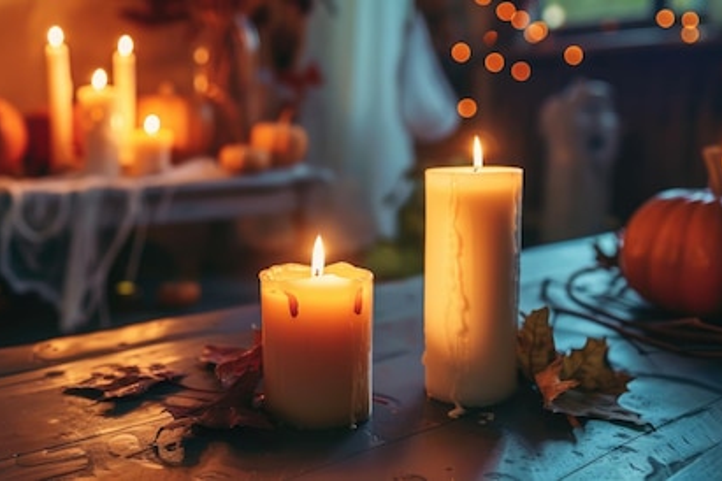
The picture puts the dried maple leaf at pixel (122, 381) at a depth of 101 centimetres.
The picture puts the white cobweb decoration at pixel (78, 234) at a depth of 196 centimetres.
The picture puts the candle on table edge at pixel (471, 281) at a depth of 96 centimetres.
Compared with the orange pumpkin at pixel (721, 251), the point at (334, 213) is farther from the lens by 145 centimetres.
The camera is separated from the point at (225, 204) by 220 centimetres.
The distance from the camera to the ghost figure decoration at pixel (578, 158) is 276 centimetres.
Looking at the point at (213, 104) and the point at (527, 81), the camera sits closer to the point at (213, 104).
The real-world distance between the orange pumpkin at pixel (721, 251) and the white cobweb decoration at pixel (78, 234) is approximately 104 centimetres.
